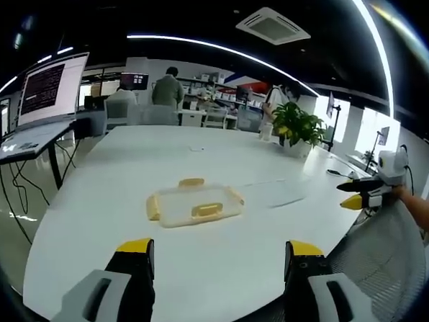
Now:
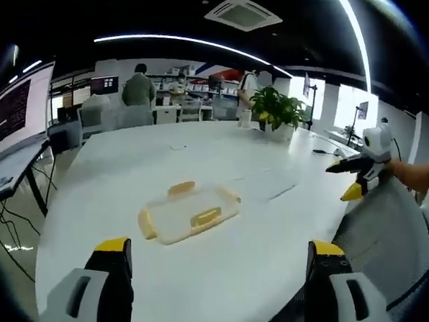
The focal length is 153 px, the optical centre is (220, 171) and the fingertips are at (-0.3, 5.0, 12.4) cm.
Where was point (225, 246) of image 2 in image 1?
[220, 239]
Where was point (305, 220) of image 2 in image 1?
[306, 231]
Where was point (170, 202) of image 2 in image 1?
[180, 193]
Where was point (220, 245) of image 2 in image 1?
[216, 237]
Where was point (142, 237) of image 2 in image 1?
[147, 218]
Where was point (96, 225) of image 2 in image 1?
[106, 202]
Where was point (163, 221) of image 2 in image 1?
[168, 207]
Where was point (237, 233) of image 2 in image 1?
[235, 230]
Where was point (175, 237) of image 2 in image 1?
[176, 222]
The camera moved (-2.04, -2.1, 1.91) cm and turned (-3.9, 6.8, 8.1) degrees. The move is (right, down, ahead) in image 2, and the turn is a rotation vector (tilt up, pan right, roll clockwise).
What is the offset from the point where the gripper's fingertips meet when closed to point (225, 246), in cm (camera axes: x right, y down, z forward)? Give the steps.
Same point in image 1: (220, 239)
Lens distortion: too large to triangulate
Depth by eye ~ 22.0 cm
Right of the camera ~ 0.7 cm
Down from the camera ~ 11.9 cm
Offset = (right, down, depth) - fingertips = (0.7, 11.9, 22.0) - (-0.3, 5.0, 12.4) = (1.0, 6.9, 9.6) cm
Between the fingers? no
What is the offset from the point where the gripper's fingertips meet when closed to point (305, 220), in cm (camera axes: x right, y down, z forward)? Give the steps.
Same point in image 1: (306, 231)
Lens distortion: too large to triangulate
Depth by eye ~ 27.7 cm
Right of the camera ~ 18.0 cm
Down from the camera ~ 10.5 cm
Offset = (right, down, depth) - fingertips = (18.0, 10.5, 27.7) - (-0.3, 5.0, 12.4) = (18.3, 5.5, 15.3) cm
Between the fingers? no
